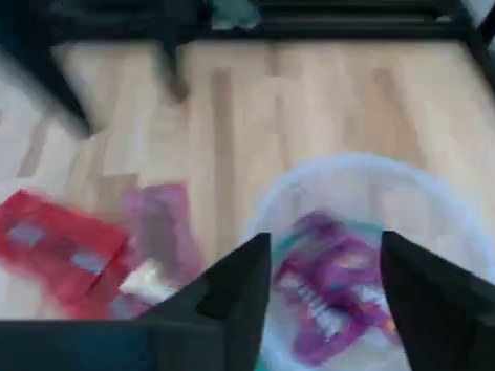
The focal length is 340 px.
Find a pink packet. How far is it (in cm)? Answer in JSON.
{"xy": [154, 203], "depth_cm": 29.1}
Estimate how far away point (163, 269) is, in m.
0.252
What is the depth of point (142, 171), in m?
0.308
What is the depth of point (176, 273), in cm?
25.2
